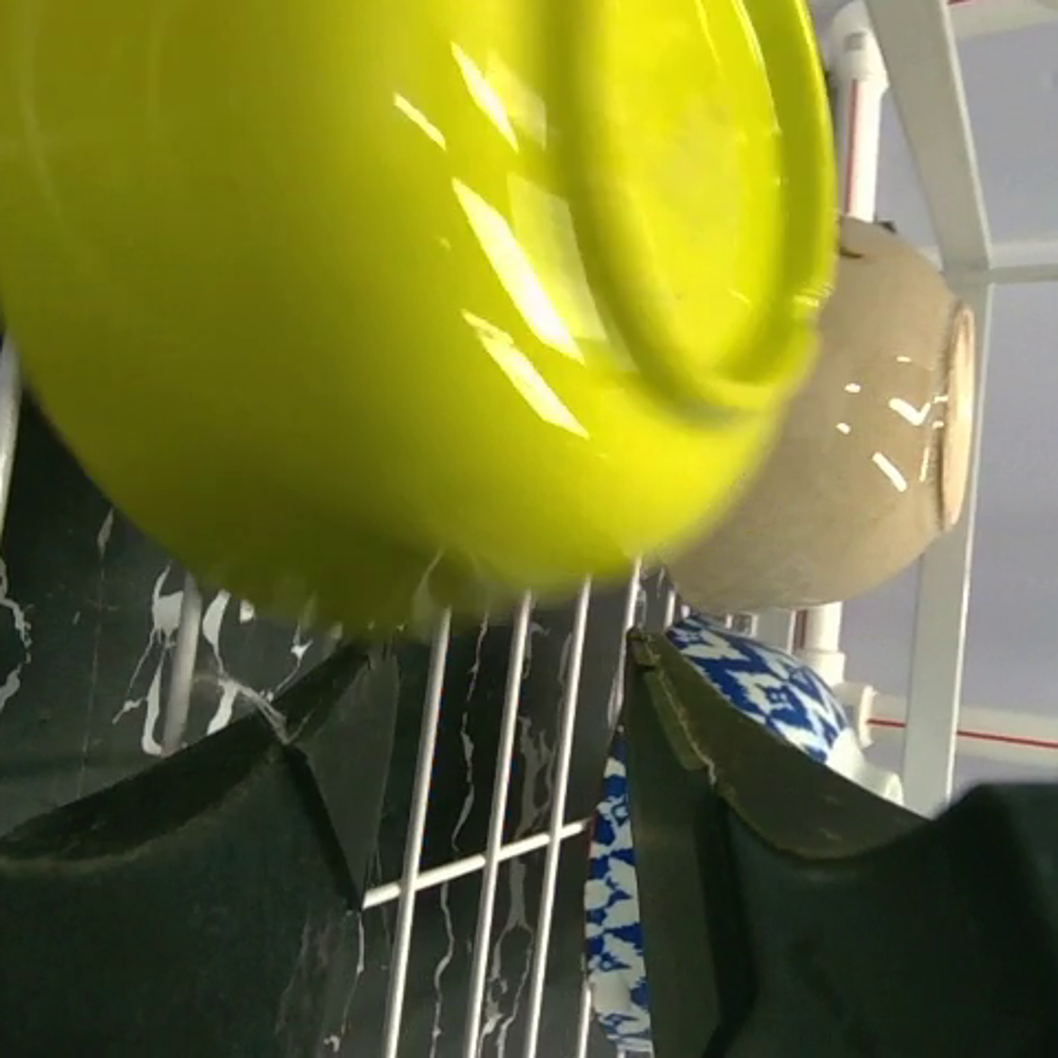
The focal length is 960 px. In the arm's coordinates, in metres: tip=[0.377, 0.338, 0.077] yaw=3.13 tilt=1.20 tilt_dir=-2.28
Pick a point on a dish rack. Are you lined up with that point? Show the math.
Dish rack: pixel (898, 54)
Going straight down, the gripper lands at: (234, 620)
Offset right in the picture ≈ 0.094 m
Offset up in the picture ≈ 0.115 m
Picture right, in the arm's axes = (cos(yaw), sin(yaw)) = (cos(3.13), sin(3.13)) = (-1.000, 0.012)
Picture up, in the arm's axes = (-sin(yaw), cos(yaw)) = (-0.012, -1.000)
Move = offset right × picture right + offset up × picture up = 0.094 × (-1.000, 0.012) + 0.115 × (-0.012, -1.000) = (-0.095, -0.114) m
Target = tip + move = (0.377, 0.338) + (-0.095, -0.114) = (0.282, 0.224) m
Length of the move = √((-0.095)² + (-0.114)²) = 0.148 m
Lined up (within 0.02 m)? 0.148 ≥ 0.02, so no
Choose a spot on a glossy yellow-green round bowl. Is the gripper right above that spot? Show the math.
Glossy yellow-green round bowl: pixel (404, 243)
Going straight down, the gripper lands at: (234, 620)
Offset right in the picture ≈ -0.058 m, ignoring height (the point only appears right of the landing spot because of the viewpoint)
Offset up in the picture ≈ 0.047 m
Picture right, in the arm's axes = (cos(yaw), sin(yaw)) = (cos(3.13), sin(3.13)) = (-1.000, 0.012)
Picture up, in the arm's axes = (-sin(yaw), cos(yaw)) = (-0.012, -1.000)
Move = offset right × picture right + offset up × picture up = -0.058 × (-1.000, 0.012) + 0.047 × (-0.012, -1.000) = (0.057, -0.048) m
Target = tip + move = (0.377, 0.338) + (0.057, -0.048) = (0.434, 0.290) m
Length of the move = √(0.057² + (-0.048)²) = 0.075 m
Lined up (within 0.02 m)? 0.075 ≥ 0.02, so no
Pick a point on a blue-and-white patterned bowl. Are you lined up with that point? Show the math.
Blue-and-white patterned bowl: pixel (761, 677)
Going straight down, the gripper lands at: (234, 620)
Offset right in the picture ≈ 0.104 m
Offset up in the picture ≈ -0.025 m
Picture right, in the arm's axes = (cos(yaw), sin(yaw)) = (cos(3.13), sin(3.13)) = (-1.000, 0.012)
Picture up, in the arm's axes = (-sin(yaw), cos(yaw)) = (-0.012, -1.000)
Move = offset right × picture right + offset up × picture up = 0.104 × (-1.000, 0.012) + (-0.025) × (-0.012, -1.000) = (-0.104, 0.026) m
Target = tip + move = (0.377, 0.338) + (-0.104, 0.026) = (0.273, 0.364) m
Length of the move = √((-0.104)² + 0.026²) = 0.107 m
Lined up (within 0.02 m)? 0.107 ≥ 0.02, so no
